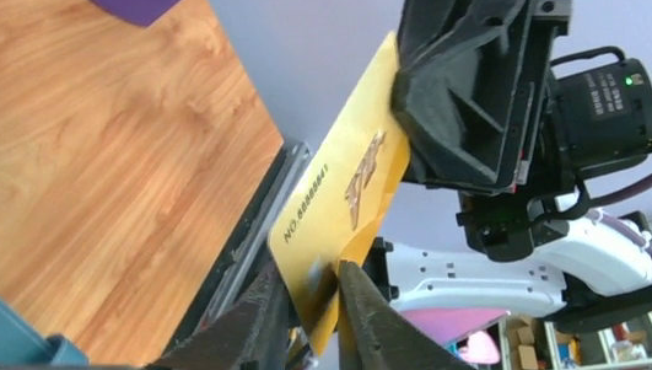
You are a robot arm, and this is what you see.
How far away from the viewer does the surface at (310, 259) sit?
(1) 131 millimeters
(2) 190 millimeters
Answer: (1) 131 millimeters
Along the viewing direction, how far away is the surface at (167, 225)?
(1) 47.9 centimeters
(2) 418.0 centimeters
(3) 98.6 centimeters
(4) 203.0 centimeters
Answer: (1) 47.9 centimeters
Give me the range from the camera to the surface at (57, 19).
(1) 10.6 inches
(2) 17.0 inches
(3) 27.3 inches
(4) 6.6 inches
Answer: (2) 17.0 inches
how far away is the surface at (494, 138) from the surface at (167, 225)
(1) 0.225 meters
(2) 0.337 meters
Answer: (2) 0.337 meters
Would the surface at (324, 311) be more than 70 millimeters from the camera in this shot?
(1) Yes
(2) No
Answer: (1) Yes
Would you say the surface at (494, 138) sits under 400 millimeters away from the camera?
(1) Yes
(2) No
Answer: (1) Yes
